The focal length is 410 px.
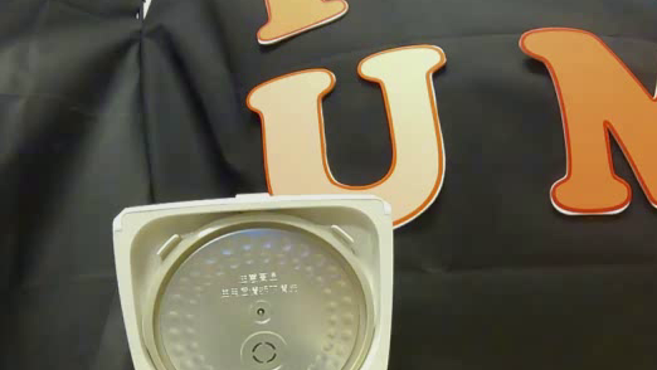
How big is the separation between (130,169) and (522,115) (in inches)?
29.04

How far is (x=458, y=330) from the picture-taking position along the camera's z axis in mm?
526

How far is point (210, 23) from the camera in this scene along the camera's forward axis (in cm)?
87.3

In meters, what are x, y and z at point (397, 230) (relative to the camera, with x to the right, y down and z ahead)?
(0.098, 0.072, 0.563)

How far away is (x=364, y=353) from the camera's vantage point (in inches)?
13.65

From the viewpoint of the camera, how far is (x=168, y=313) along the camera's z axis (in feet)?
1.01

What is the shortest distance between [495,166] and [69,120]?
0.77m

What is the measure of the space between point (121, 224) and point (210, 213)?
75mm

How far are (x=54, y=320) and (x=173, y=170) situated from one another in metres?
0.42

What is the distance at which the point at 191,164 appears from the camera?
2.671 feet

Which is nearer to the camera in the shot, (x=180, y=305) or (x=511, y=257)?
(x=180, y=305)

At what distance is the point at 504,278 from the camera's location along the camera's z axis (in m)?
0.50

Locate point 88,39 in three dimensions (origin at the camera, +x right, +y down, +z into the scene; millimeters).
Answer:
(-554, -451, 810)

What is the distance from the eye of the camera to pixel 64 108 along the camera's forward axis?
690 mm

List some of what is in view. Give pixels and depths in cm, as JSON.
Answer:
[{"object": "open rice cooker", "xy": [257, 334], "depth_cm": 32.5}]

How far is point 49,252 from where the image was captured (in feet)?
1.88

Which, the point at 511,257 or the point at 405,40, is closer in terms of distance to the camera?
the point at 511,257

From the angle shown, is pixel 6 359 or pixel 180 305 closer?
pixel 180 305
